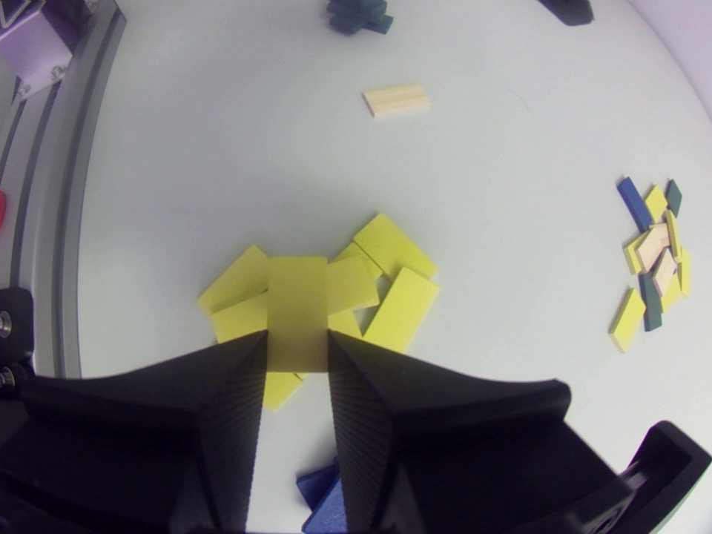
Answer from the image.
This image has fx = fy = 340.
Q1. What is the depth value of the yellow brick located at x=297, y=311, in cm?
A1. 13.0 cm

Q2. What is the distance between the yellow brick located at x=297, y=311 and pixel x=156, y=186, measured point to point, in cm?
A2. 12.1 cm

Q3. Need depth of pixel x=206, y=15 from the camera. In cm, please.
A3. 21.1 cm

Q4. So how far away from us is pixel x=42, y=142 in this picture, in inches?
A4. 5.2 in

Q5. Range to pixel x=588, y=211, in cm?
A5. 19.4 cm

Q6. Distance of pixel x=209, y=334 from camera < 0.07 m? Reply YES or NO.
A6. NO

